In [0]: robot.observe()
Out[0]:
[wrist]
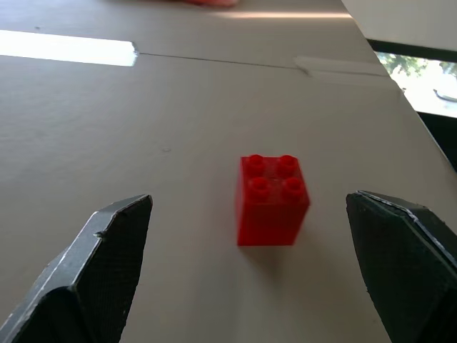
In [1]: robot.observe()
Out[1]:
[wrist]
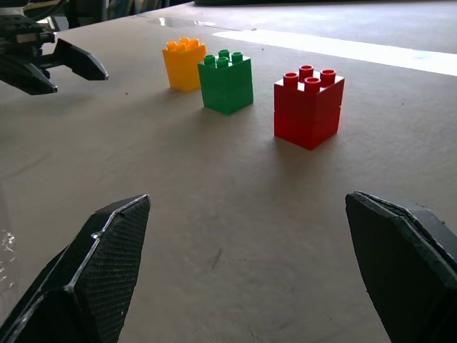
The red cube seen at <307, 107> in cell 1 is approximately 4.3 cm in width.
